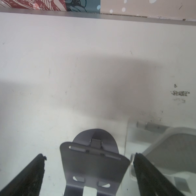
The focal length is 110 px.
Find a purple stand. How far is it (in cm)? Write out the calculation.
Position in the image: (93, 168)
Edge pixels: (62, 162), (130, 162)
Apparent size = 130 - 62 = 68 px
Physical size ≈ 6.2 cm
Distance from the camera = focal length · physical size / apparent size = 110 · 6.2 / 68 = 10.0 cm
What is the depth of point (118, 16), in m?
0.264
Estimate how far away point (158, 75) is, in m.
0.211
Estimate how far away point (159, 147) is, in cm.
9.2
